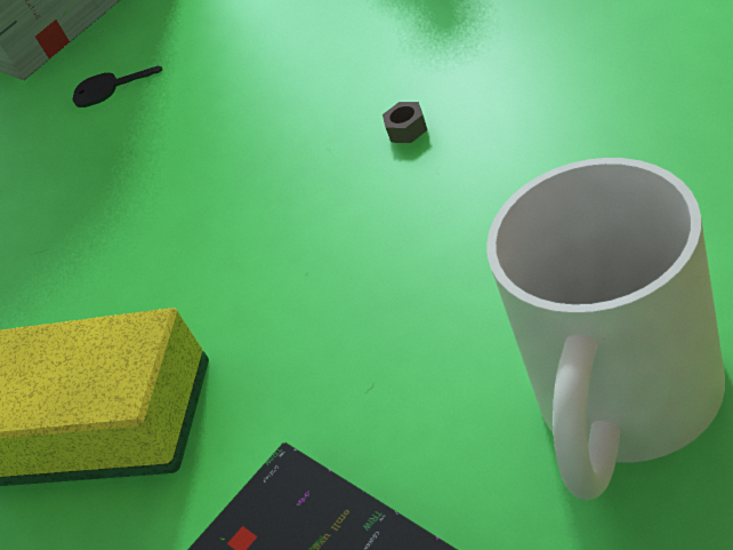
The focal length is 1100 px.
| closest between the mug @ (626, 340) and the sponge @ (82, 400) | the mug |
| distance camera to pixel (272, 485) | 40.5cm |
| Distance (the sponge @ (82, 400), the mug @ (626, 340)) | 21.9cm |
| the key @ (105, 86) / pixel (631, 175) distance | 39.7cm |
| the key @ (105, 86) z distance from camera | 66.8cm |
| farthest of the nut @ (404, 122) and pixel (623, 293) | the nut @ (404, 122) |
